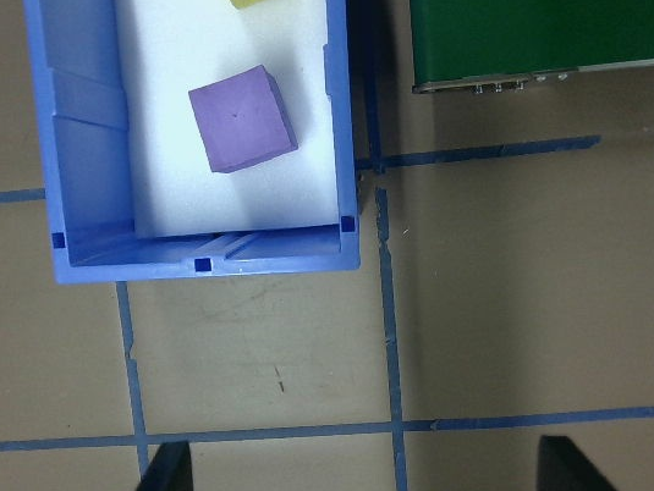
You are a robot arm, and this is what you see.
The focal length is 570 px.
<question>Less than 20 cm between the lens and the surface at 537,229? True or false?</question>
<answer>False</answer>
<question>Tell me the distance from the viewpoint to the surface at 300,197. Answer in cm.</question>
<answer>About 45.7 cm</answer>
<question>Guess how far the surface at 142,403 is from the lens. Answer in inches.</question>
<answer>About 20.8 in</answer>
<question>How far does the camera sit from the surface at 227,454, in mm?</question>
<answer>About 528 mm</answer>
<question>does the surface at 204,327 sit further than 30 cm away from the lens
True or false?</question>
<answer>True</answer>
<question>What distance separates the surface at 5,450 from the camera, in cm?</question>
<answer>About 54.6 cm</answer>
